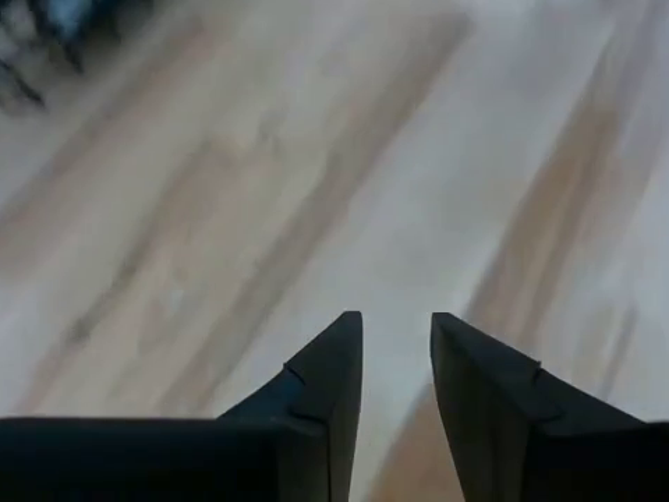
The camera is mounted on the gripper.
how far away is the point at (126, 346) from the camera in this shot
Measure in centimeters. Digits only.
19.4
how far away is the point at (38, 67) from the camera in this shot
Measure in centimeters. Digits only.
26.5
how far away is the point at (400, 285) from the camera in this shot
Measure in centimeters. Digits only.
18.9
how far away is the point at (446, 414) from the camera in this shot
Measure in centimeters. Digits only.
8.7
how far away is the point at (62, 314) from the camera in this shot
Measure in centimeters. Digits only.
20.4
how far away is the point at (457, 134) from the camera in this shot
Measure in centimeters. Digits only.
21.4
